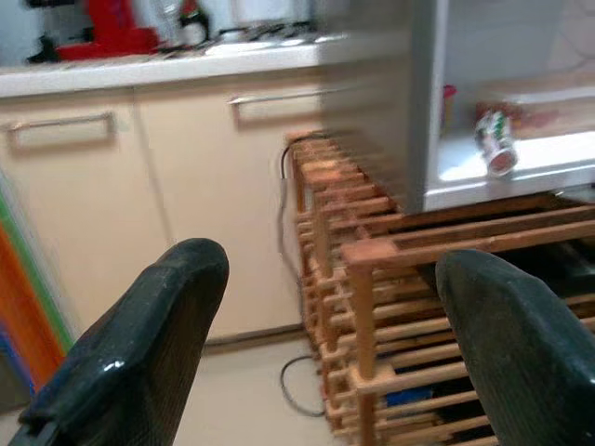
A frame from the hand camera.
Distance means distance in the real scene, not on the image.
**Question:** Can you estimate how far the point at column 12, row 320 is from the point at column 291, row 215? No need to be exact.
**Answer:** Approximately 63 cm

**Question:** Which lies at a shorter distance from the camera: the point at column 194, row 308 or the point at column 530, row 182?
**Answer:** The point at column 194, row 308

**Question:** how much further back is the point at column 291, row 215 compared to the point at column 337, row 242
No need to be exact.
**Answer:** Approximately 44 cm

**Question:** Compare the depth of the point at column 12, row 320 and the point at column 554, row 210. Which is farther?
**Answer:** The point at column 12, row 320

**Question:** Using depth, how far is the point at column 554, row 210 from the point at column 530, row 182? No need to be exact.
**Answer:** Approximately 6 cm

